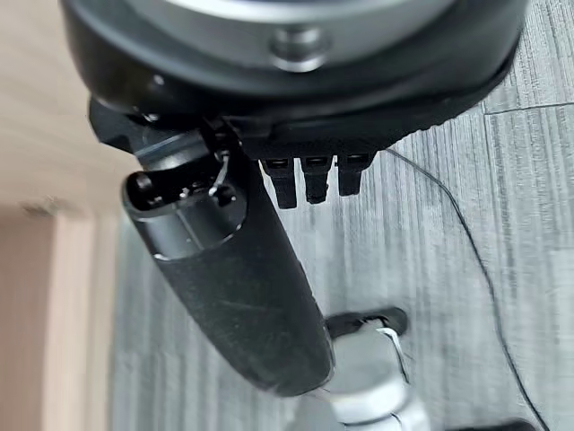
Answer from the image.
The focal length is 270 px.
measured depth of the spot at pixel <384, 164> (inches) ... 21.5
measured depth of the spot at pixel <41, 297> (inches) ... 23.9
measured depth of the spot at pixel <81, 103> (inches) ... 10.6
